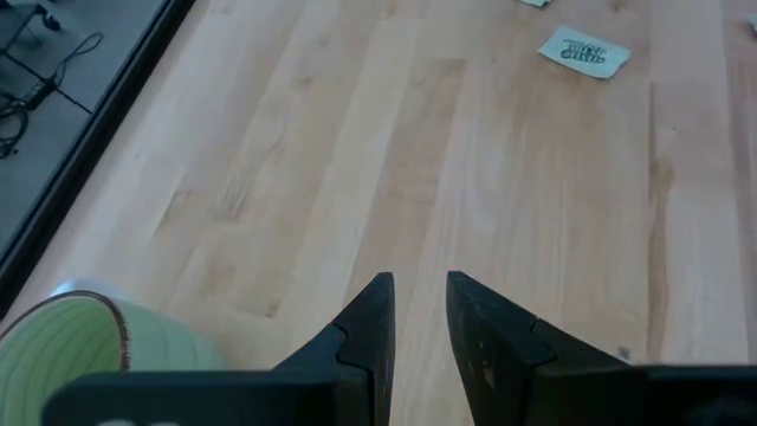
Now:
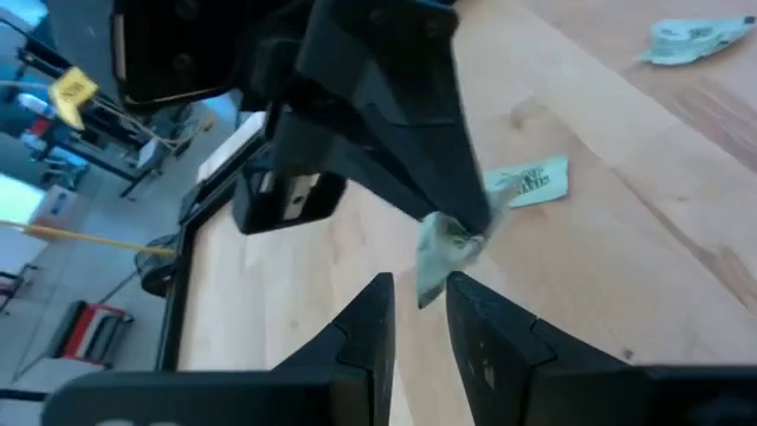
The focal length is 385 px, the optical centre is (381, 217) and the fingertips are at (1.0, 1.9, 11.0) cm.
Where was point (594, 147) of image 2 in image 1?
[654, 59]
